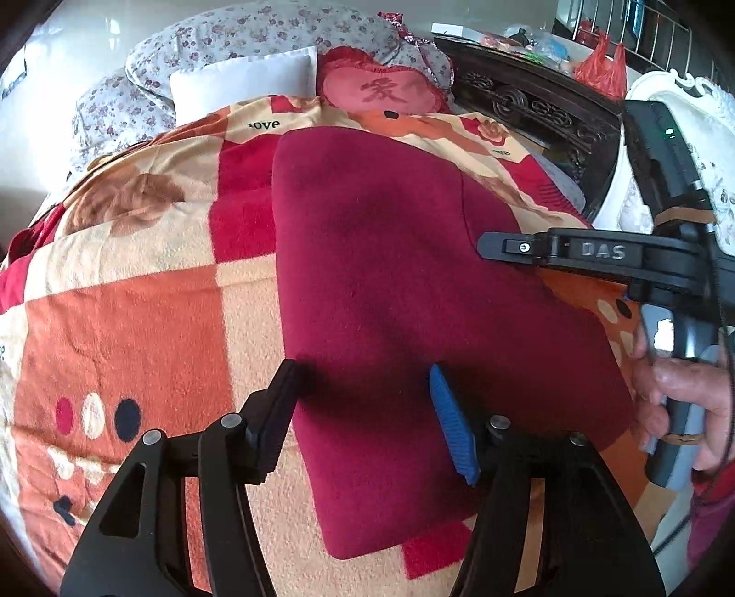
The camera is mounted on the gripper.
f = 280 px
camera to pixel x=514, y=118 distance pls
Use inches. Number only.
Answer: 32.3
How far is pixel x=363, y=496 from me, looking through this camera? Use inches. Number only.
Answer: 4.1
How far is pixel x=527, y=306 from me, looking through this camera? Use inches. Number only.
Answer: 7.2
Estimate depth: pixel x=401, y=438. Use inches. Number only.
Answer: 4.7
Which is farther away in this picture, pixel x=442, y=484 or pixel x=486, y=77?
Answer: pixel x=486, y=77
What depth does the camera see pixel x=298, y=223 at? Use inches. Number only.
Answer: 6.9
